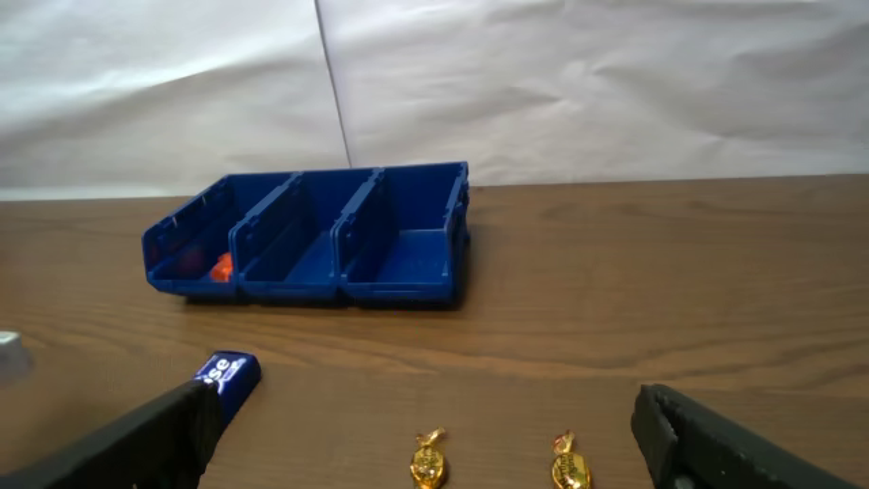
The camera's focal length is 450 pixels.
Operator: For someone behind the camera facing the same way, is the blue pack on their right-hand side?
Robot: no
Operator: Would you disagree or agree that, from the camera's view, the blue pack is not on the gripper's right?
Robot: agree
